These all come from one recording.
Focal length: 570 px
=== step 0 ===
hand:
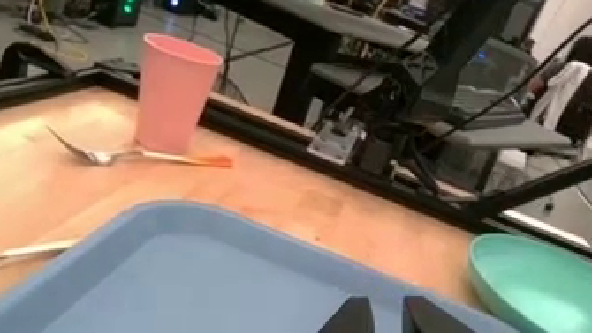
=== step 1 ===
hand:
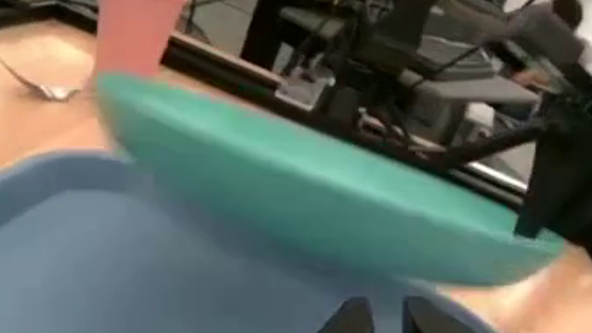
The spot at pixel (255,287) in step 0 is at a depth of 0.43 meters.
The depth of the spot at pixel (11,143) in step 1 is 0.43 meters.
